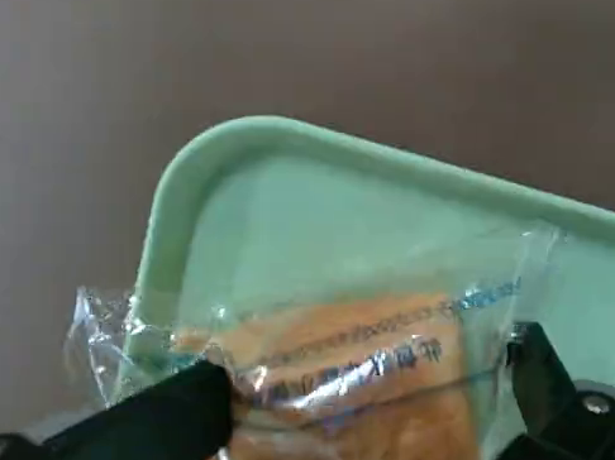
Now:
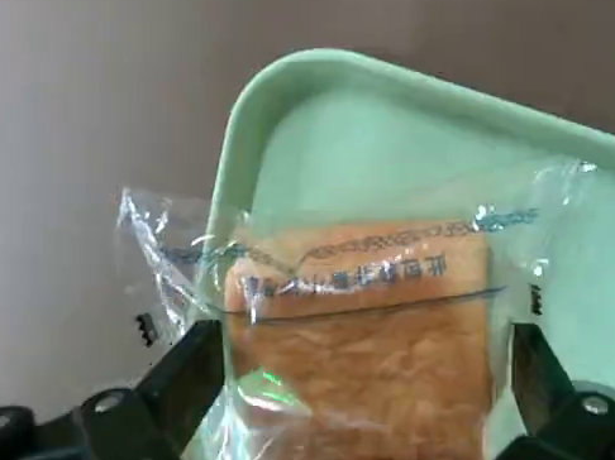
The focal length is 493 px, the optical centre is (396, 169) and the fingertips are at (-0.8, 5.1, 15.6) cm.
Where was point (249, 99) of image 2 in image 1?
[180, 170]
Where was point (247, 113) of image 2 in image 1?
[177, 185]
